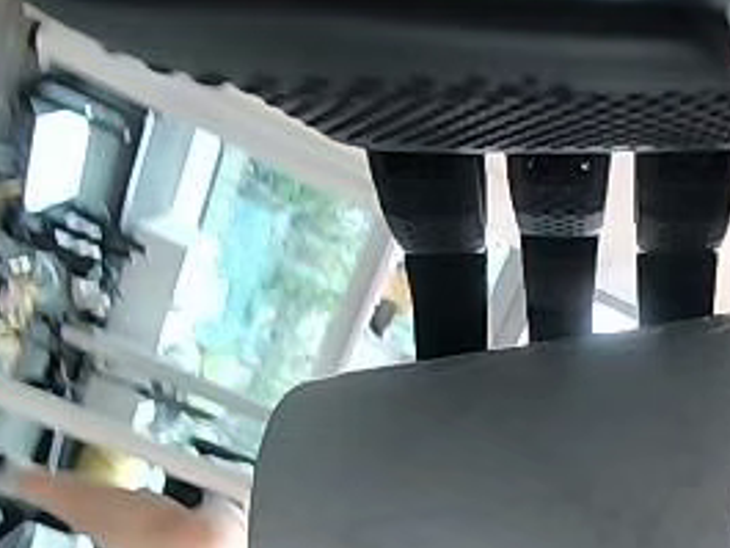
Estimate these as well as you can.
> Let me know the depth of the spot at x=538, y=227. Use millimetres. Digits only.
131
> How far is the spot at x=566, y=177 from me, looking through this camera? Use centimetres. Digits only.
12.3
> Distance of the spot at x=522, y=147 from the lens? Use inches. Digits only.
3.8
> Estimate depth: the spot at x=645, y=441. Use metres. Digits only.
0.088
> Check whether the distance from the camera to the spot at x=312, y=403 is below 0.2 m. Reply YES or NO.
YES
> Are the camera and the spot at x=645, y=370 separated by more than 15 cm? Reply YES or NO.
NO
